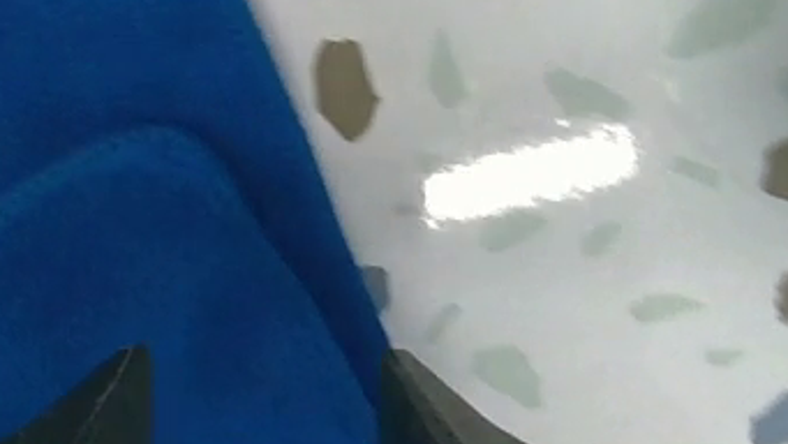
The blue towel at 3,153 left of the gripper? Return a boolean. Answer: true
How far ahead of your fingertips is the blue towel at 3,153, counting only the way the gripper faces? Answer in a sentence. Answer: Counting only the direction the gripper points, the blue towel at 3,153 is ahead of the jaw tips by 5.5 centimetres.
